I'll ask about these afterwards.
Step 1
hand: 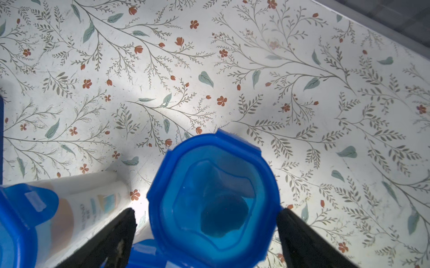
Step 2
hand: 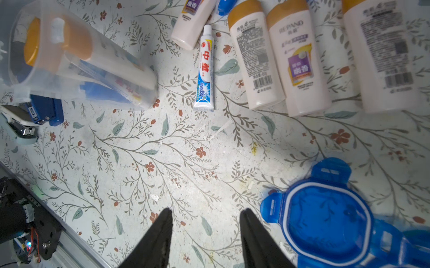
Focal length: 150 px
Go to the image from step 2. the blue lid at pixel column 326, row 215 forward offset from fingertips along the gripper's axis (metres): 0.048
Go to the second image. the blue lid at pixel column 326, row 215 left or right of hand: right
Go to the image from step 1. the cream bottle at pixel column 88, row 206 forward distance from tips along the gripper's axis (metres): 0.044
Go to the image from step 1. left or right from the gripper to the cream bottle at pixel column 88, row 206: left
